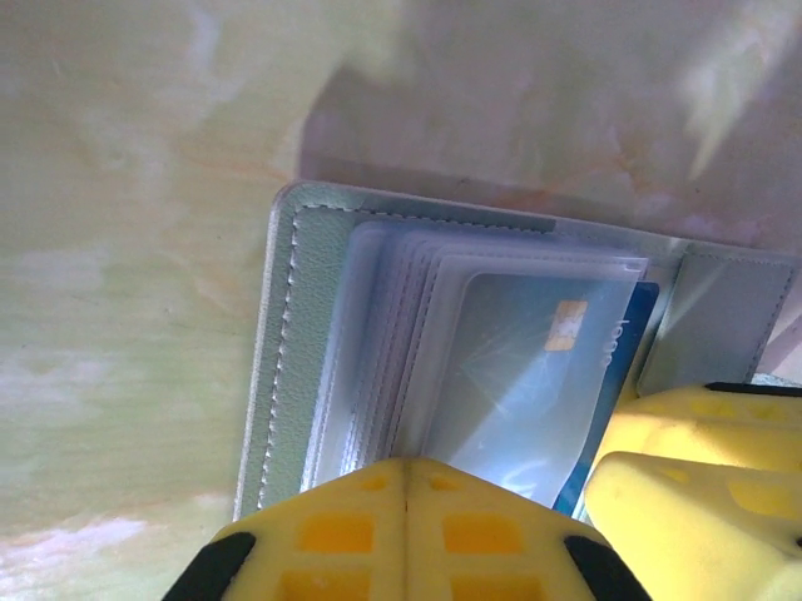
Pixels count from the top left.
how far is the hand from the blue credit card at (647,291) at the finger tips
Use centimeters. About 7.0 centimeters.
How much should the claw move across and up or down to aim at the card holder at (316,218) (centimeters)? Left by 1.5 centimeters, up by 4.5 centimeters.
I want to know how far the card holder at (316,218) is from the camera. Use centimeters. About 7.9 centimeters.
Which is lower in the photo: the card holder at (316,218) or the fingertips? The fingertips.
